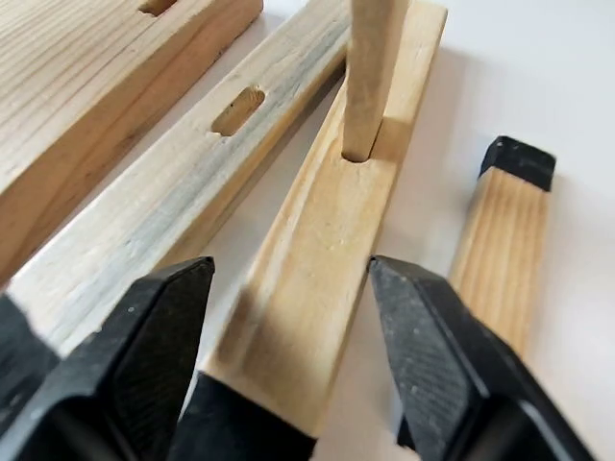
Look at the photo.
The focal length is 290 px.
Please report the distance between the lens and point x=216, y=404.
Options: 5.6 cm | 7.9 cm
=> 7.9 cm
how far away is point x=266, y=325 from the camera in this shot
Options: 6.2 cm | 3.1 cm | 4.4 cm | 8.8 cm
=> 8.8 cm
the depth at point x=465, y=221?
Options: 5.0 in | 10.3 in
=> 5.0 in
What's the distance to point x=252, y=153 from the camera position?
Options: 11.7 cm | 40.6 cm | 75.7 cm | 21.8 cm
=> 11.7 cm
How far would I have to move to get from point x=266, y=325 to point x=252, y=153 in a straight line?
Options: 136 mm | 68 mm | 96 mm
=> 68 mm
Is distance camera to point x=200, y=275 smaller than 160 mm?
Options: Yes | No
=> Yes
